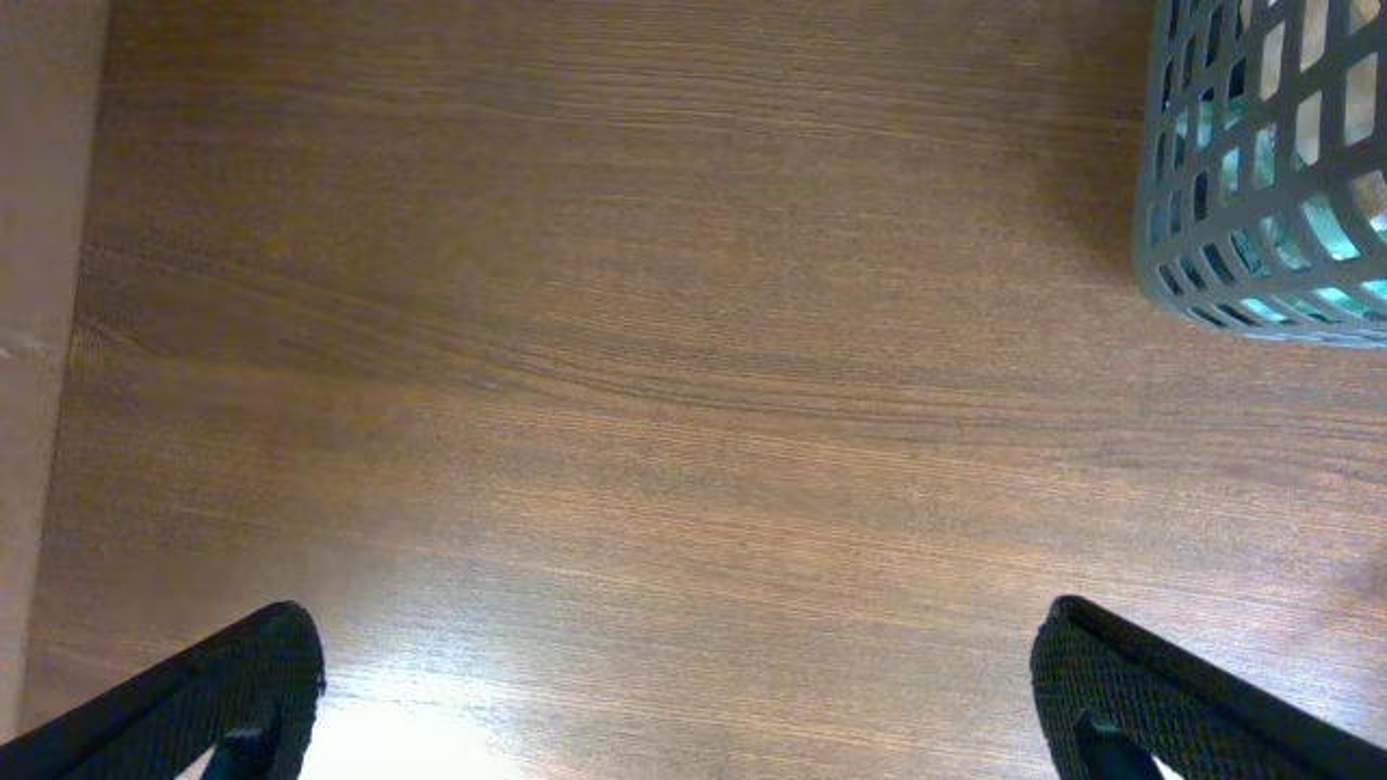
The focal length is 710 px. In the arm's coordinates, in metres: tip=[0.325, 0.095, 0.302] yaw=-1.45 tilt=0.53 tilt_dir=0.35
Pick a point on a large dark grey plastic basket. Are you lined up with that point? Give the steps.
Large dark grey plastic basket: pixel (1260, 239)
Spot straight below the gripper: (766, 482)
Offset right in the picture ≈ 0.182 m
Offset up in the picture ≈ 0.100 m
Picture right, in the arm's axes = (cos(yaw), sin(yaw)) = (cos(-1.45), sin(-1.45)) = (0.121, -0.993)
Picture up, in the arm's axes = (-sin(yaw), cos(yaw)) = (0.993, 0.121)
Move = offset right · picture right + offset up · picture up = 0.182 · (0.121, -0.993) + 0.100 · (0.993, 0.121) = (0.121, -0.169) m
Target = tip + move = (0.325, 0.095) + (0.121, -0.169) = (0.446, -0.074) m
Length of the move = √(0.121² + (-0.169)²) = 0.208 m
Lined up (within 0.02 m)? 0.208 ≥ 0.02, so no
